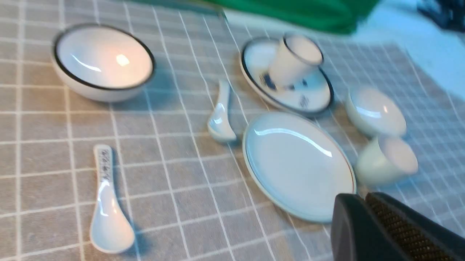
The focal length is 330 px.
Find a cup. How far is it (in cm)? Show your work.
Position in the image: (386, 163)
Opposite edges: (355, 172), (411, 148)
Size in the image = √((411 − 355)² + (172 − 148)²) = 61 px
True size ≈ 9.0 cm
Distance from the camera = focal length × true size ÷ size in the image = 330 × 9.0 ÷ 61 = 48.7 cm
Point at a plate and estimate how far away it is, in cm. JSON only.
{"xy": [299, 168], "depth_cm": 47.1}
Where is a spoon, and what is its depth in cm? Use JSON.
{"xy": [112, 232], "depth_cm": 31.1}
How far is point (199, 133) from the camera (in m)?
0.439
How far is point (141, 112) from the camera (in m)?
0.419
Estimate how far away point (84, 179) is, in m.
0.338
